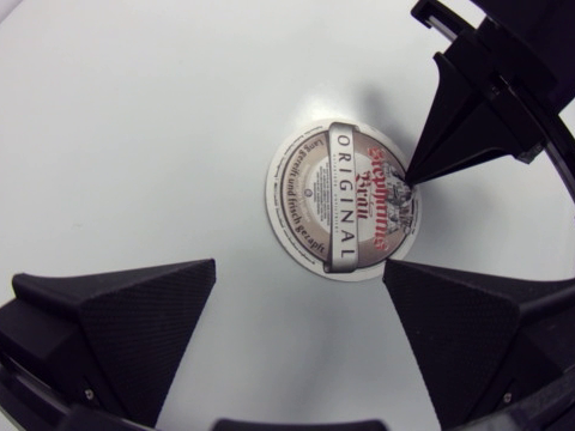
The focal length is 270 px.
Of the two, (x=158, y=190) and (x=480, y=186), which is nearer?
(x=158, y=190)

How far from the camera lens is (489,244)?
17.5 cm

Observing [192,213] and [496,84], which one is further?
[192,213]

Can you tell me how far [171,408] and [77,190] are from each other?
149 mm

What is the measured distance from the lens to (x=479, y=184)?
183 millimetres

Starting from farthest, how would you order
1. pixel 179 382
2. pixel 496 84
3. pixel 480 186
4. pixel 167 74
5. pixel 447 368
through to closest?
pixel 480 186 > pixel 167 74 > pixel 179 382 > pixel 496 84 > pixel 447 368

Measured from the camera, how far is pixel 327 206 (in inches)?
6.30

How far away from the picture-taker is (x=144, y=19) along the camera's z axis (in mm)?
168

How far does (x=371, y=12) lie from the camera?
205mm

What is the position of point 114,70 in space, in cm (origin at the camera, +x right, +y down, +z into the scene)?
(-13.5, -10.8, 15.6)

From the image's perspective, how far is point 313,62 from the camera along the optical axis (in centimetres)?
17.9

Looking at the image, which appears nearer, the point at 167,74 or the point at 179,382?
the point at 179,382

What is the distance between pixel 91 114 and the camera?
0.486ft

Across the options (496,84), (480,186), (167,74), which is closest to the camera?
(496,84)

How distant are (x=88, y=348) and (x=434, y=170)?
17.0 centimetres

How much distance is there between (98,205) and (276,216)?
0.367ft

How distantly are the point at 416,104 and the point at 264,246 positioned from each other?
0.525 feet

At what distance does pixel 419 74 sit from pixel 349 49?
6.8 centimetres

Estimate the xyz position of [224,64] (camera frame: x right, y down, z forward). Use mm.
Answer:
(-46, -107, 169)

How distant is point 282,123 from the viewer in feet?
0.544

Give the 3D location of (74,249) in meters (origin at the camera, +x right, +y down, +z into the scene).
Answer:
(-0.134, 0.024, 0.133)

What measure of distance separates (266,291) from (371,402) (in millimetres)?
105

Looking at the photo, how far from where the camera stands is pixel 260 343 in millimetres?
141
